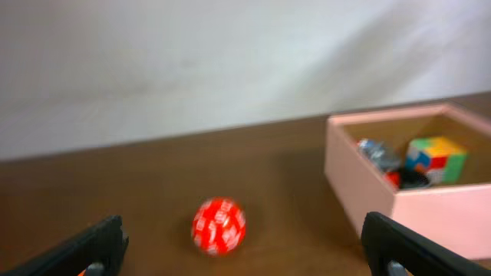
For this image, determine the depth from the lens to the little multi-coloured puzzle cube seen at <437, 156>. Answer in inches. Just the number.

14.0

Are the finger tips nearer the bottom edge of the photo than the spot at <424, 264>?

no

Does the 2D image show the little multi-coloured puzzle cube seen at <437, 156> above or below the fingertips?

above

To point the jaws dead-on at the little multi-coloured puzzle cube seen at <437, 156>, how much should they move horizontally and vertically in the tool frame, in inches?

right 10.8, then down 4.2

